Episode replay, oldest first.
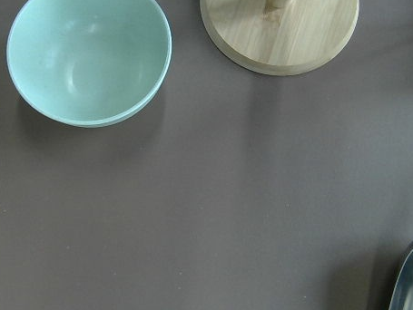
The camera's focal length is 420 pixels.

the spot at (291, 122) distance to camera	39.1 centimetres
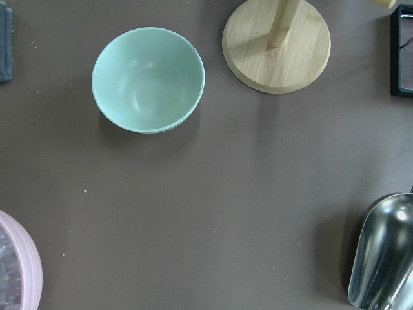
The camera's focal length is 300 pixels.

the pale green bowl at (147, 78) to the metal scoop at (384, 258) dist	36.9 centimetres
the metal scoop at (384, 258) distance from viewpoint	34.6 centimetres
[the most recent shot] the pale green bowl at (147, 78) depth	40.3 centimetres
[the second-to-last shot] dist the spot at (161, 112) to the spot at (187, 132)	3.1 centimetres
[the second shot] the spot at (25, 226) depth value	37.6 centimetres
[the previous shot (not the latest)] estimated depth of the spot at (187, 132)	38.4 centimetres
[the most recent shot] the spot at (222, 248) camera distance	36.9 centimetres
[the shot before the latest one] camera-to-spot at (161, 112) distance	38.7 centimetres
